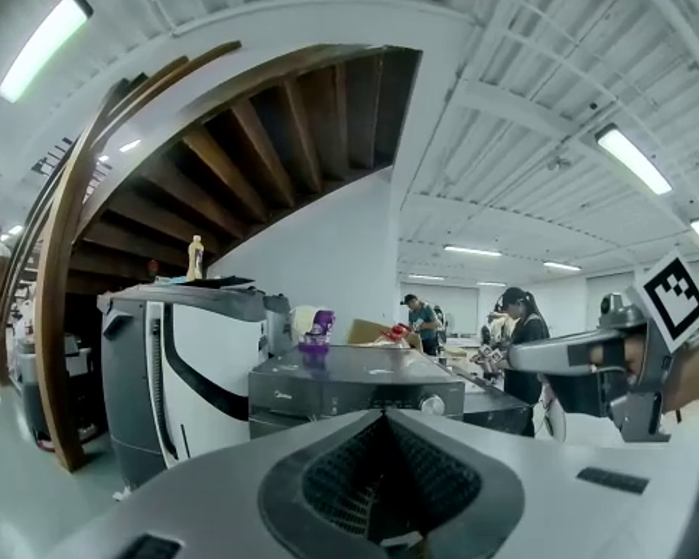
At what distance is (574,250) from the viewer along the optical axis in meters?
3.19

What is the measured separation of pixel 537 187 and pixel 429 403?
2.90m

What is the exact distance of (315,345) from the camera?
35.61 inches

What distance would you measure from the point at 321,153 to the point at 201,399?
1785mm

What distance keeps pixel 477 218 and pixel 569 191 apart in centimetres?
138.2

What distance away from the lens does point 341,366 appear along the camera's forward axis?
0.65 m

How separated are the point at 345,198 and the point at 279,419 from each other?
1950 millimetres

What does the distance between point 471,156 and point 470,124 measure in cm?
42.9

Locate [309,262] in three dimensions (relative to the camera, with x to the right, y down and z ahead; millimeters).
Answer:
(-361, -159, 2000)

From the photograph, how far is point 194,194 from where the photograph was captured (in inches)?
50.93

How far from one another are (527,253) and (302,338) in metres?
5.15

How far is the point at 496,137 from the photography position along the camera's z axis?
1.51 meters

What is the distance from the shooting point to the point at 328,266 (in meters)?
1.99

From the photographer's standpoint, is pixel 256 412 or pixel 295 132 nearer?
pixel 256 412

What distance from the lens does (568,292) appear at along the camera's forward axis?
13.133ft

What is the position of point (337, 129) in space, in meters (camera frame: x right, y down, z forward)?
(-0.111, -1.057, 1.416)

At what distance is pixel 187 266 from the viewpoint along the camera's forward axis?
181.6 cm

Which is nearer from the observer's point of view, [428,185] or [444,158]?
[444,158]

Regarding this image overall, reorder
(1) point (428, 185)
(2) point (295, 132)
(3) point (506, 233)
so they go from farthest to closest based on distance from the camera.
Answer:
(3) point (506, 233) > (1) point (428, 185) > (2) point (295, 132)

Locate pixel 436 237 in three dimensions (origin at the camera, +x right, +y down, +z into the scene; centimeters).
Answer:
(167.2, -84.5, 401.3)

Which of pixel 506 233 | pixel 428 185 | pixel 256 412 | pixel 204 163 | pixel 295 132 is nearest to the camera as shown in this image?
pixel 256 412

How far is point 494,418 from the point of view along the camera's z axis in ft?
2.64

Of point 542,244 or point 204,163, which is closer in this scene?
point 204,163
